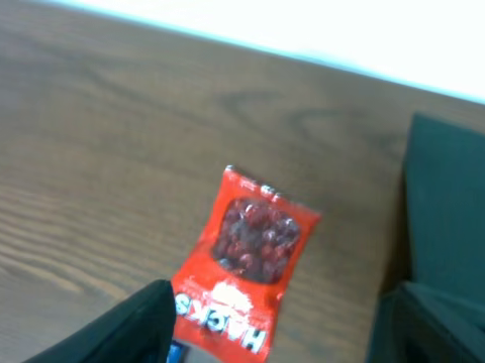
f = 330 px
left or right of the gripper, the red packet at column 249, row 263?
left
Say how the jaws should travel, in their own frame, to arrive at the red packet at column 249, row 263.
1.2 in left; 5.2 in down; 6.8 in forward
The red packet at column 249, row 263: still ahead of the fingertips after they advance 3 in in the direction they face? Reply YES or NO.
YES
